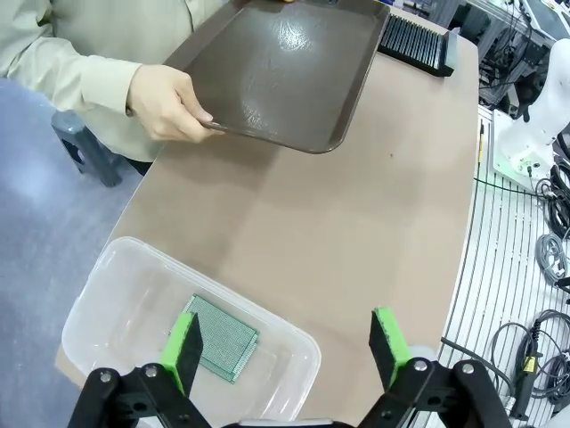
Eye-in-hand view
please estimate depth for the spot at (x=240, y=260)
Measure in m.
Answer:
0.508 meters
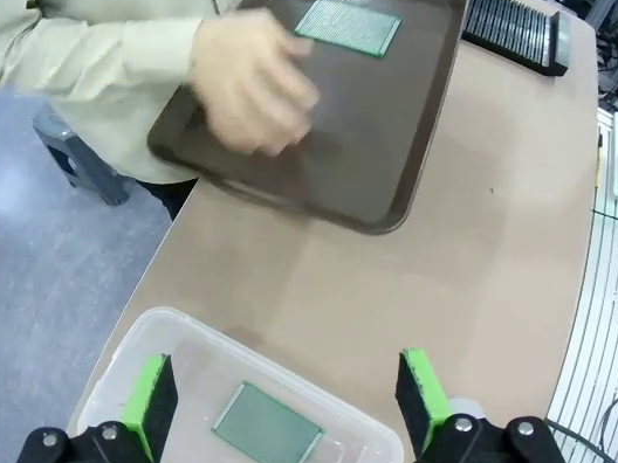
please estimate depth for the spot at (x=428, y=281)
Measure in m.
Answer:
0.551 meters
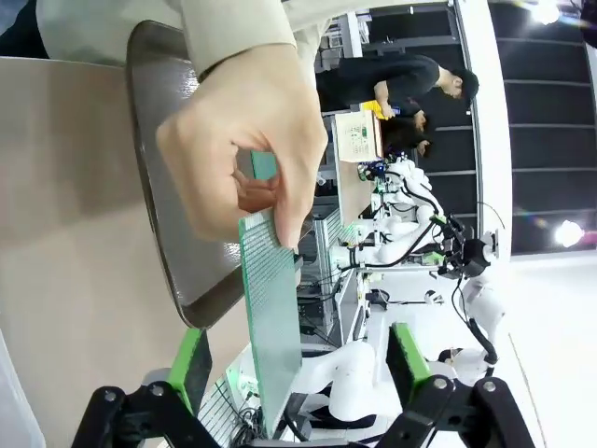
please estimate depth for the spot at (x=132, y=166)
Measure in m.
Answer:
0.458 meters
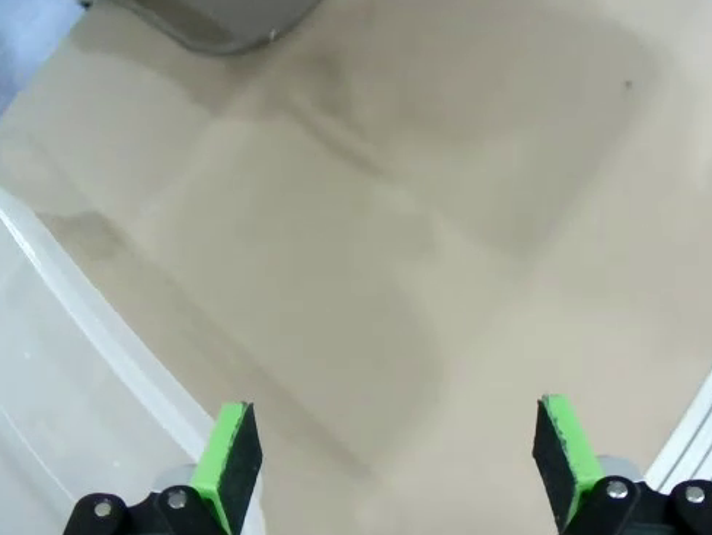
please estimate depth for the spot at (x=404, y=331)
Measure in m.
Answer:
0.345 meters
